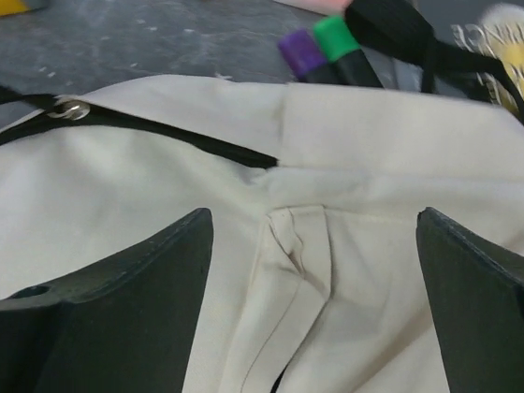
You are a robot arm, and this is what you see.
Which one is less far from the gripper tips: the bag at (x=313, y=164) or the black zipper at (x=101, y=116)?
Of the bag at (x=313, y=164) and the black zipper at (x=101, y=116), the one with less distance to the fingertips is the bag.
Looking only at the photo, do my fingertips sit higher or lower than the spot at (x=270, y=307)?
The fingertips are higher in the photo.
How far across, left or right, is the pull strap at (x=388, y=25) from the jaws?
Measured sideways from the fingers, the position of the pull strap at (x=388, y=25) is 4.9 centimeters to the right.
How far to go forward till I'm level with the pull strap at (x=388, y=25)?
Only counting the approach direction, the pull strap at (x=388, y=25) is forward of the fingertip plane by 17.0 centimeters.
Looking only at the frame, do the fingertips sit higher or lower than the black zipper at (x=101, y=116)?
In the frame, the fingertips appear lower than the black zipper at (x=101, y=116).
